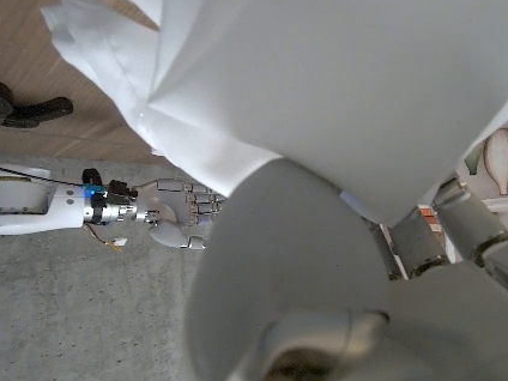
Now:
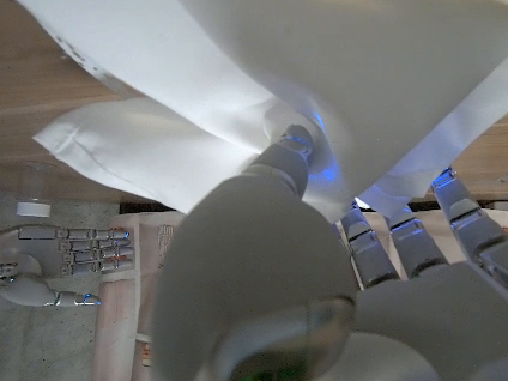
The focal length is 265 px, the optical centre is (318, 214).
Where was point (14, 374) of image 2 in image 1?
[181, 308]
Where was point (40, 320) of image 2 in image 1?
[189, 268]
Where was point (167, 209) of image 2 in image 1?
hidden
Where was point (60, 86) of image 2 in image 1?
out of view
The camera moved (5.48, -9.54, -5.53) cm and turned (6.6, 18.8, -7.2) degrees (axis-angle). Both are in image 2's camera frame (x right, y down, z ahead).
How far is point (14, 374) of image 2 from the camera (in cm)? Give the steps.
Same point in image 1: (181, 308)
Lens distortion: small, but non-square pixels can throw off triangulation
Depth by eye ≈ 79.4 cm
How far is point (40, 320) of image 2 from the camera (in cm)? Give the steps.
Same point in image 1: (189, 268)
Lens distortion: small, but non-square pixels can throw off triangulation
Depth by eye ≈ 84.8 cm
